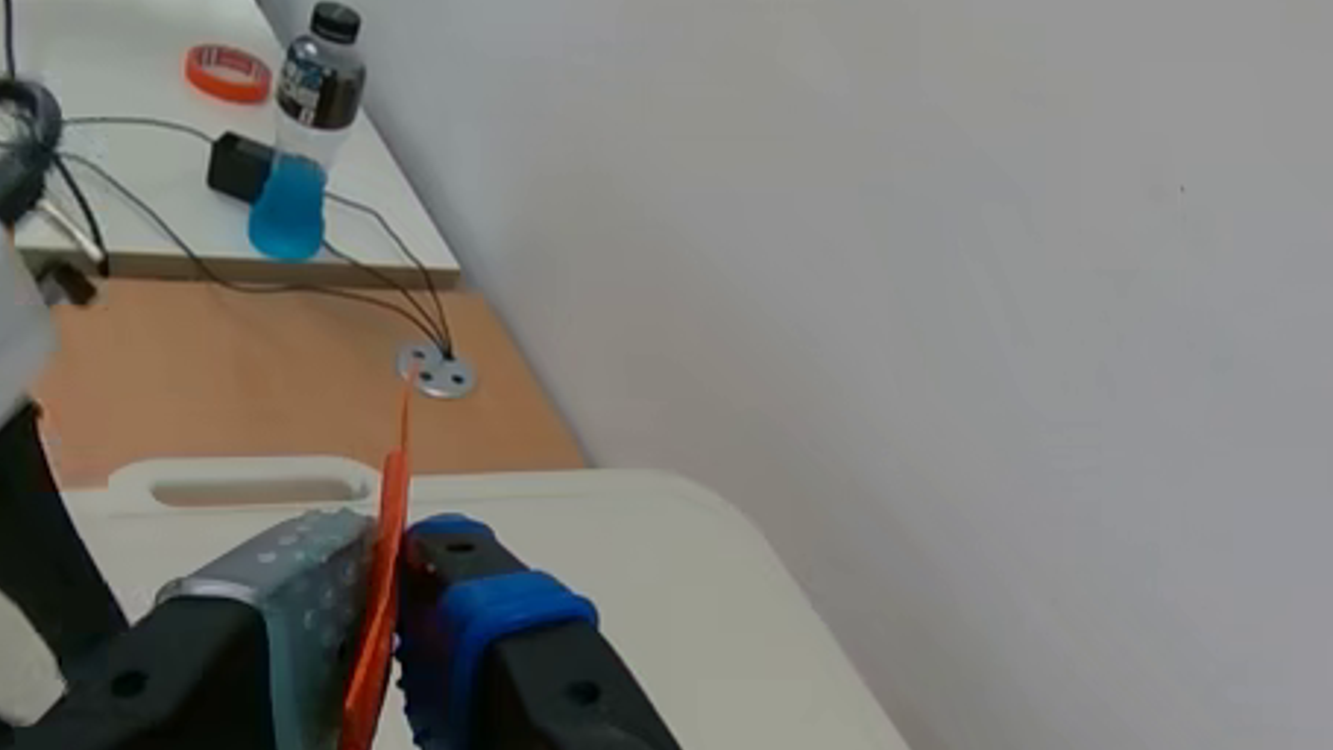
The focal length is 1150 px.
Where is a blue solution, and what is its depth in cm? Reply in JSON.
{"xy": [291, 209], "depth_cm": 103.3}
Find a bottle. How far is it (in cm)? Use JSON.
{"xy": [323, 71], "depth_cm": 93.2}
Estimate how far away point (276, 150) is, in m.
1.007
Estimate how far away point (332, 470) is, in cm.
57.0
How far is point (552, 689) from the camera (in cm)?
9.0
